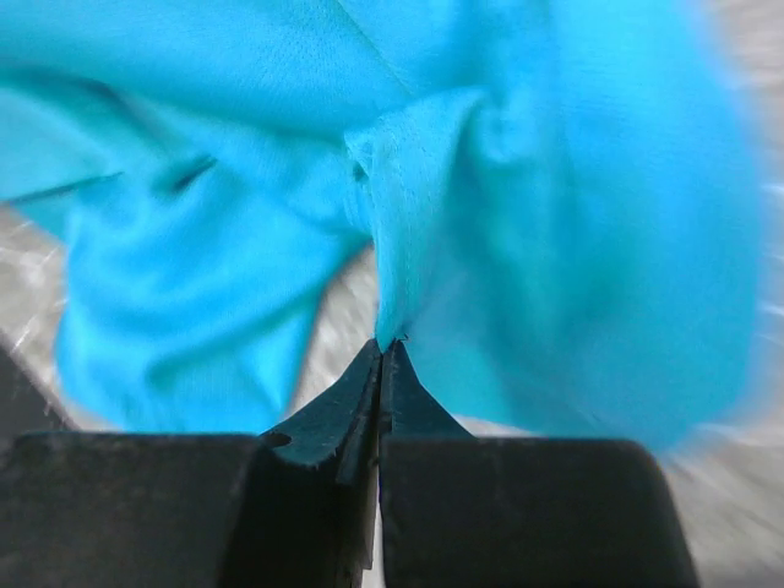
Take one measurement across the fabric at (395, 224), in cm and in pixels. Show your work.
True span ≈ 30.6 cm
Opposite edges: (42, 224), (758, 224)
Span in pixels = 758 − 42 = 716 px
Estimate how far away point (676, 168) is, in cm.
16.9
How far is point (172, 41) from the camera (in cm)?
13.9
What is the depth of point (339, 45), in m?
0.14
